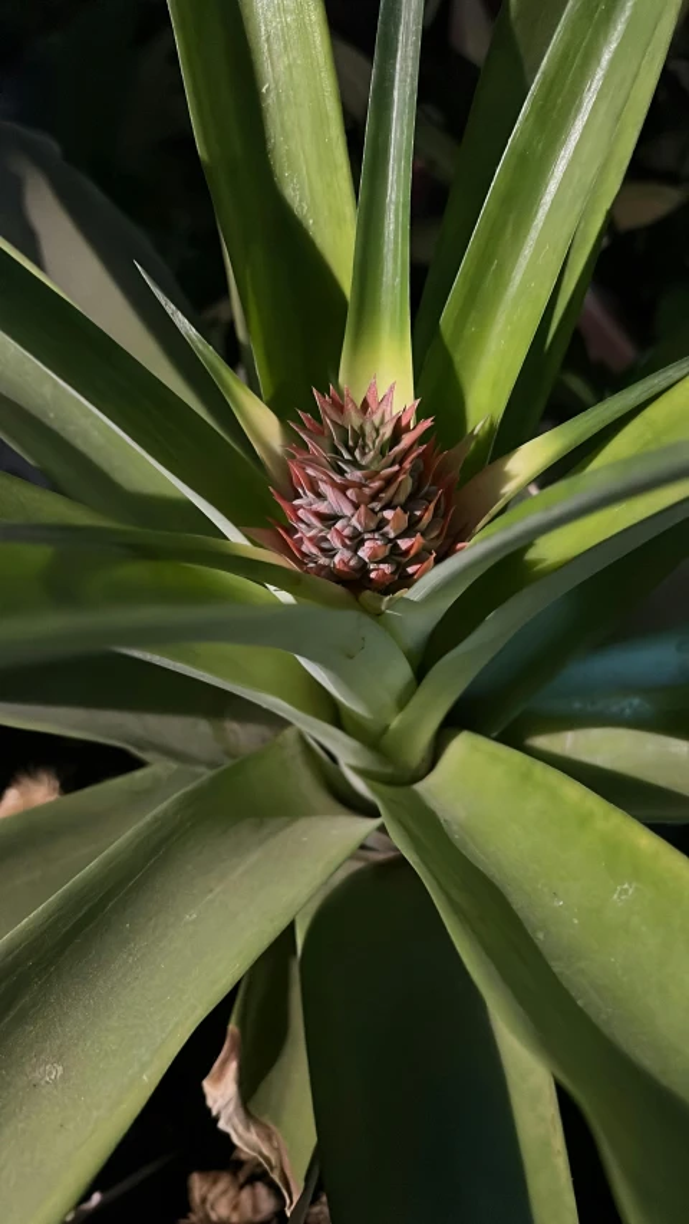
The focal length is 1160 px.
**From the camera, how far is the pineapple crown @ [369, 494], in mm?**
about 366 millimeters

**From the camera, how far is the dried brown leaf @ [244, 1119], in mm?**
about 461 millimeters

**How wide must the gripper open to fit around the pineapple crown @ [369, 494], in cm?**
about 6.8 centimeters

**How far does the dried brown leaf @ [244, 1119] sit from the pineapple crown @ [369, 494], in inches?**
about 10.3 inches

